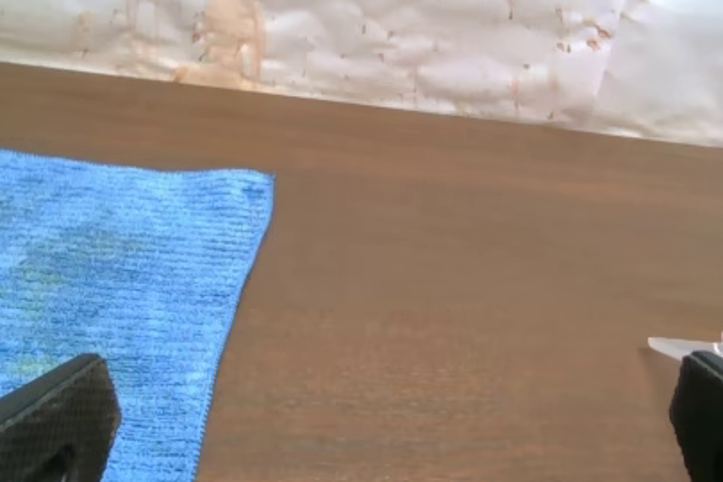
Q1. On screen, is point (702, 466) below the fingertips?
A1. Yes.

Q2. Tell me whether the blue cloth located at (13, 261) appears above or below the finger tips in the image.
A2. Above.

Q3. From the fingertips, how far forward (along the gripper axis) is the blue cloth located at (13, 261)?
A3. About 19.4 centimeters.

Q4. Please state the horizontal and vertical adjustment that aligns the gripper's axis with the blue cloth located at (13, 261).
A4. Left 22.9 centimeters, down 12.2 centimeters.

